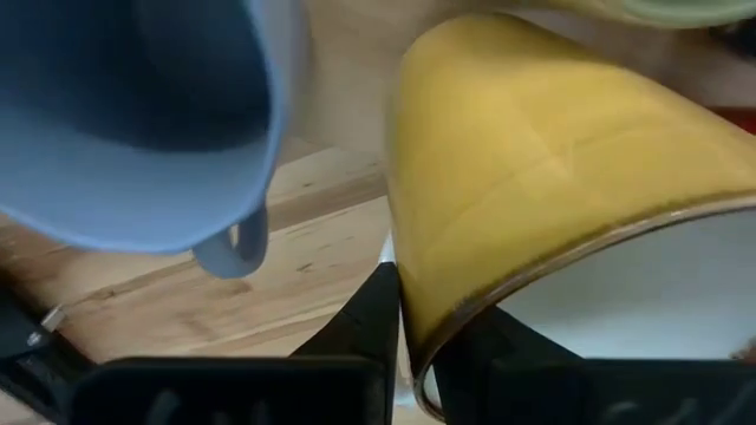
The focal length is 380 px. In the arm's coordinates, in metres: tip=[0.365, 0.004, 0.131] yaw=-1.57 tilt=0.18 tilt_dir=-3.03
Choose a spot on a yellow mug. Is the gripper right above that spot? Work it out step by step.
Yellow mug: at (533, 188)
Going straight down, the gripper lands at: (393, 130)
Offset right in the picture: about 0.016 m
Offset up in the picture: about 0.042 m (measured parallel to the ground, though from here the point appears below the landing spot)
Picture right, in the arm's axes = (cos(yaw), sin(yaw)) = (cos(-1.57), sin(-1.57)) = (0.001, -1.000)
Picture up, in the arm's axes = (-sin(yaw), cos(yaw)) = (1.000, 0.001)
Move = offset right * picture right + offset up * picture up = 0.016 * (0.001, -1.000) + 0.042 * (1.000, 0.001) = (0.042, -0.016) m
Target = tip + move = (0.365, 0.004) + (0.042, -0.016) = (0.407, -0.012) m
Distance to move = sqrt(0.042^2 + (-0.016)^2) = 0.045 m
Lined up (within 0.02 m)? 0.045 >= 0.02, so no
